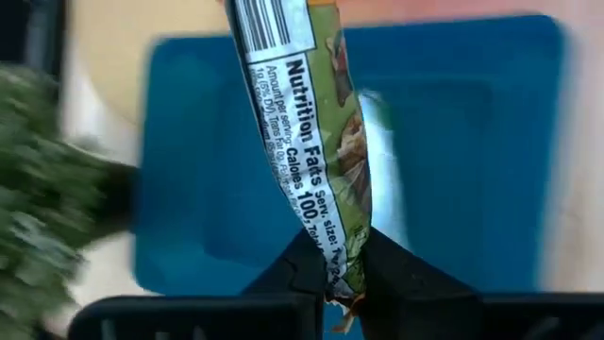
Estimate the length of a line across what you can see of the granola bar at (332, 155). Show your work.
Actual size ≈ 2.4 cm
Edge pixels: (273, 169), (367, 147)
Apparent size = √((367 - 273)² + (169 - 147)²) = 97 px
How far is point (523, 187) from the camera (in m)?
0.156
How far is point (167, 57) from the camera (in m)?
0.227
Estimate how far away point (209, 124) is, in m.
0.281
